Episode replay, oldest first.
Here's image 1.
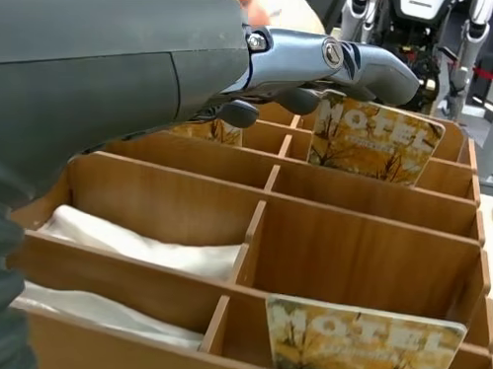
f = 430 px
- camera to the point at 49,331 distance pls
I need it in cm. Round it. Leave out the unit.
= 14
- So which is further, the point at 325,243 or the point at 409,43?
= point at 409,43
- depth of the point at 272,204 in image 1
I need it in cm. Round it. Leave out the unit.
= 19
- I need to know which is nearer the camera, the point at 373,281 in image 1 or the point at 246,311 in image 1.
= point at 246,311 in image 1
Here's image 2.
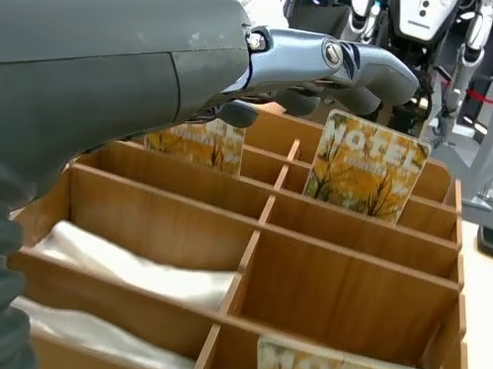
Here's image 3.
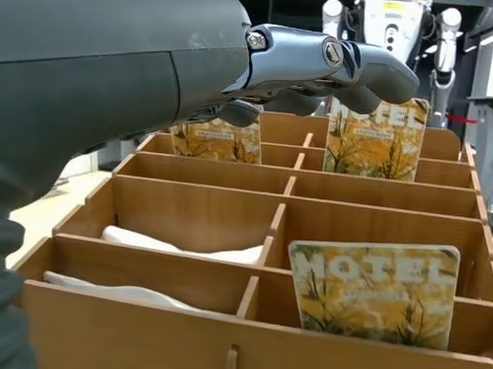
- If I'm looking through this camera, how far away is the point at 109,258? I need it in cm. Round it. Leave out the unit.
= 18
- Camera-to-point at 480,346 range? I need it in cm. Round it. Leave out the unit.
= 15
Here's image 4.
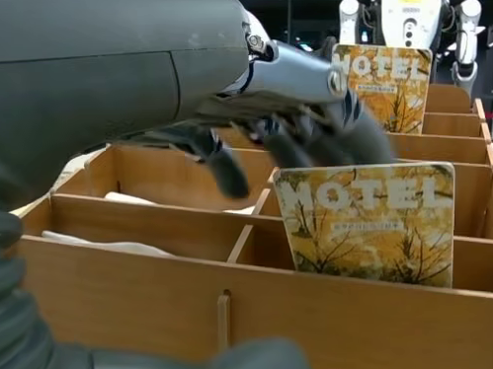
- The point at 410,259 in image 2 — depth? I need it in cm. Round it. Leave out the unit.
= 20
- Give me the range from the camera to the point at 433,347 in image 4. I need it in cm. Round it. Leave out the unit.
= 13
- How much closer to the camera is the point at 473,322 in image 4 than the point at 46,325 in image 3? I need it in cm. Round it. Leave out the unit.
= 4
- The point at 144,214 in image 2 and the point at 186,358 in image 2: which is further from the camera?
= point at 144,214 in image 2
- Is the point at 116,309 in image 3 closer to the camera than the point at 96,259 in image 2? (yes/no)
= Yes.
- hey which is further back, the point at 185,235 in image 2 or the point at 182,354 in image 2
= point at 185,235 in image 2
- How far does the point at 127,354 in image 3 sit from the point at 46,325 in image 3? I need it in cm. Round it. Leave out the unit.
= 3
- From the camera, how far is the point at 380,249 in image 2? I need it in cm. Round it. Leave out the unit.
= 20
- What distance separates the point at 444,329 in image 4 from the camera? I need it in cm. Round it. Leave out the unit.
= 12
